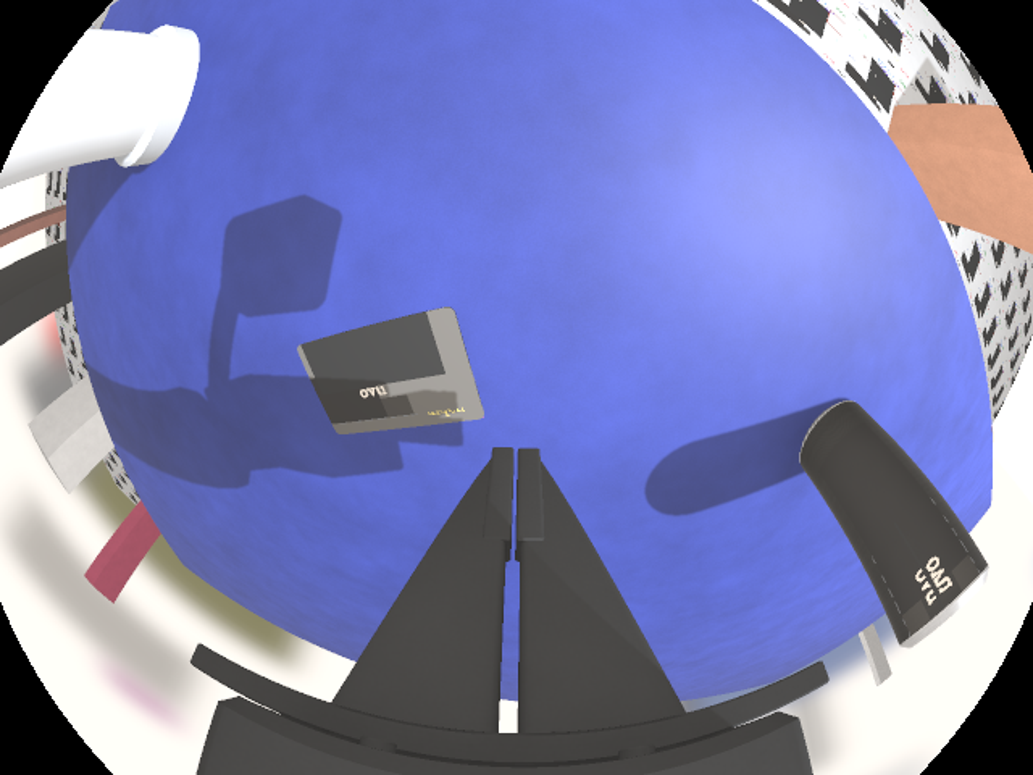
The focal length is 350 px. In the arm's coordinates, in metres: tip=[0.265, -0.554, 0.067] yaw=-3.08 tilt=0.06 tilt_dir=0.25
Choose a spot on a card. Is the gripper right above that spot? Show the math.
Card: pixel (394, 373)
Where the gripper would land: (524, 385)
Error right in the picture ≈ -0.059 m
Error up in the picture ≈ 0.003 m
Picture right, in the arm's axes = (cos(yaw), sin(yaw)) = (cos(-3.08), sin(-3.08)) = (-0.998, -0.062)
Picture up, in the arm's axes = (-sin(yaw), cos(yaw)) = (0.062, -0.998)
Move = error right × picture right + error up × picture up = -0.059 × (-0.998, -0.062) + 0.003 × (0.062, -0.998) = (0.059, 0.001) m
New position = tip + move = (0.265, -0.554) + (0.059, 0.001) = (0.324, -0.553) m
Length of the move = √(0.059² + 0.001²) = 0.059 m
Lined up (within 0.02 m)? 0.059 ≥ 0.02, so no
